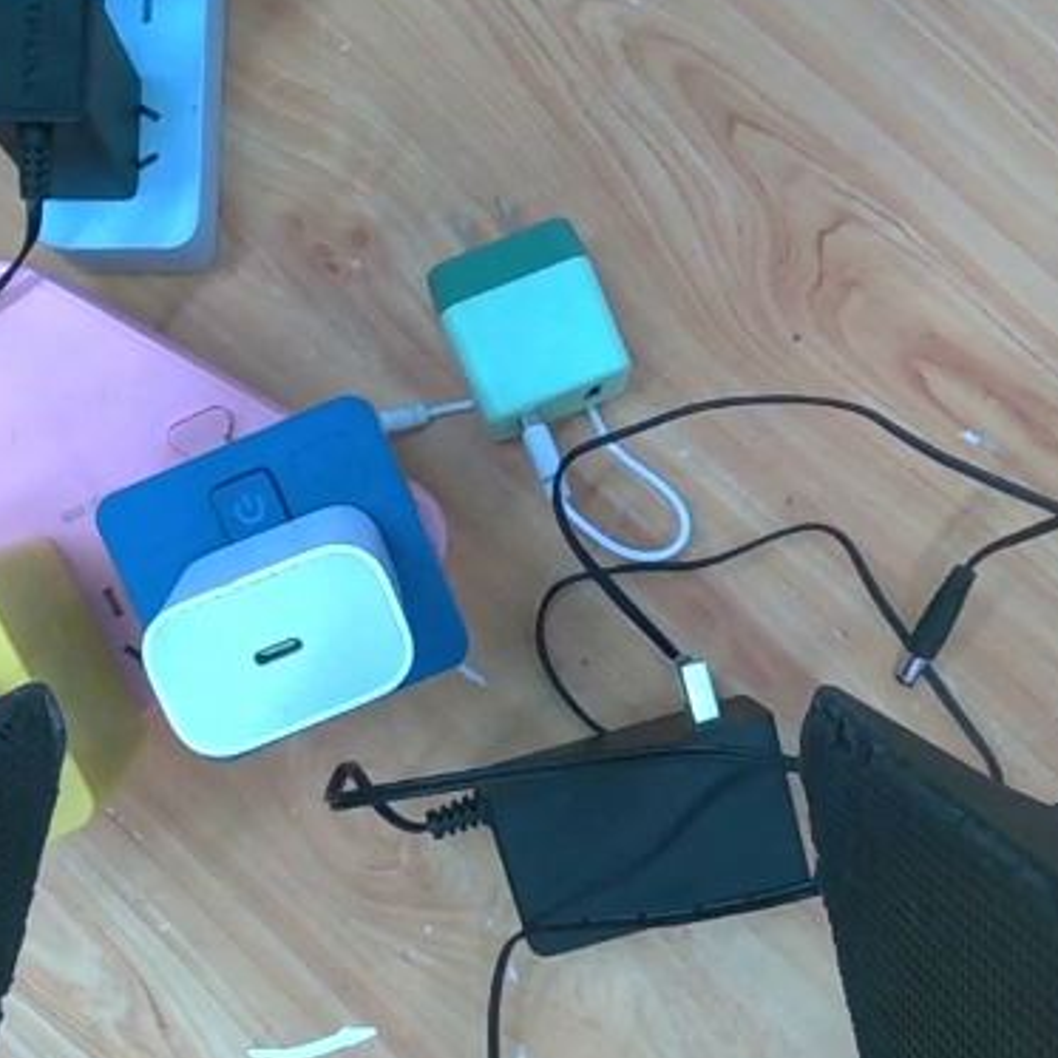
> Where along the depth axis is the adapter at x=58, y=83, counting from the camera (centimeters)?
Around 26.8 centimeters.
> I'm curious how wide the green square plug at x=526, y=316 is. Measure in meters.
Around 0.040 meters.
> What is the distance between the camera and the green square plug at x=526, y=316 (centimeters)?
Around 31.0 centimeters.
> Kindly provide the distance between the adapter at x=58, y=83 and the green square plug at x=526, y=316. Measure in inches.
Around 4.8 inches.
